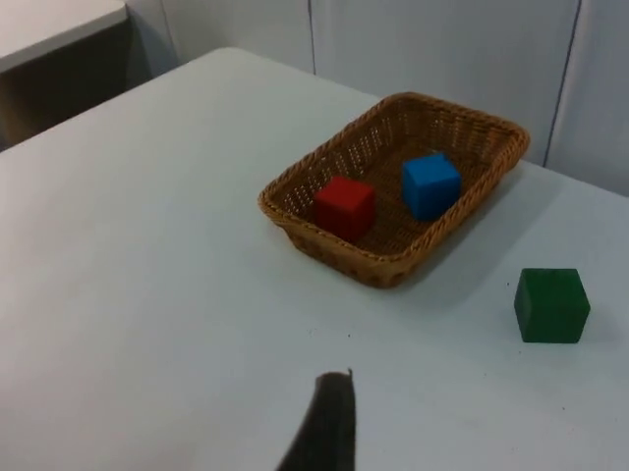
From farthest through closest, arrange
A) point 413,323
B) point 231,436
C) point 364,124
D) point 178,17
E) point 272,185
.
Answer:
point 178,17 → point 364,124 → point 272,185 → point 413,323 → point 231,436

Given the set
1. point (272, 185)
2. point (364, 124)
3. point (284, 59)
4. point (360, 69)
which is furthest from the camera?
point (284, 59)

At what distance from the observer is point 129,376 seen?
557 millimetres

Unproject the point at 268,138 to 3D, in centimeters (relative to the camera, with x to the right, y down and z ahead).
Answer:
(-6.4, -16.2, 85.2)

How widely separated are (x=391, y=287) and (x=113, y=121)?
540 millimetres

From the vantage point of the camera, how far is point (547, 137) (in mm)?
763

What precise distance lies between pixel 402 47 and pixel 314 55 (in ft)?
0.579

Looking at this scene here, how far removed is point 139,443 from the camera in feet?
1.657

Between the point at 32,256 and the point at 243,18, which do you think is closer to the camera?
the point at 32,256

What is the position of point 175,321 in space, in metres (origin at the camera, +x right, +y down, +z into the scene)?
(-0.139, 0.070, 0.605)

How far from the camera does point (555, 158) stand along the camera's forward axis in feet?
2.532

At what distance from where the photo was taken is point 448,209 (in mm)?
607

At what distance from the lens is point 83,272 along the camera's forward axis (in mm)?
667

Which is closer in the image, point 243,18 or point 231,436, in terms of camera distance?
point 231,436

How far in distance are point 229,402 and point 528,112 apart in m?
0.519

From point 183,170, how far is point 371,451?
47.4 cm

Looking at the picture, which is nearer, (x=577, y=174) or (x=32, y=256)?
(x=32, y=256)

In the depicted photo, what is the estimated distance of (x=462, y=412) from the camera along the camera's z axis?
0.507m

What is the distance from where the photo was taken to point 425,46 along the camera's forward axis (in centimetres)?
81.2

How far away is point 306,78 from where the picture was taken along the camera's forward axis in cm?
98.0

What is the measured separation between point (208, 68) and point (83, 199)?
38.1 centimetres

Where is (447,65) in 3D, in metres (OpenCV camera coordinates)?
(0.179, -0.251, 0.804)

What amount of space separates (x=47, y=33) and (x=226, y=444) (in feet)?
3.285
